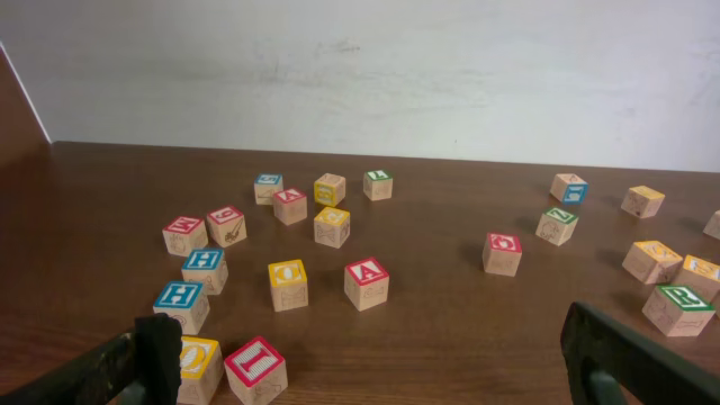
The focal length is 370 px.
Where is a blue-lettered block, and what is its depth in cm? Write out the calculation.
Pixel: (181, 302)
Endpoints: (165, 288), (205, 317)
Size in pixels = √((205 − 165)² + (317 − 288)²) = 49 px
True size ≈ 4.1 cm
Distance = focal length × true size / size in pixels = 370 × 4.1 / 49 = 31.0 cm
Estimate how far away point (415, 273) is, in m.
0.38
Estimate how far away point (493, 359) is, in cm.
28.9
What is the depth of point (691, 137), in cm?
59.8
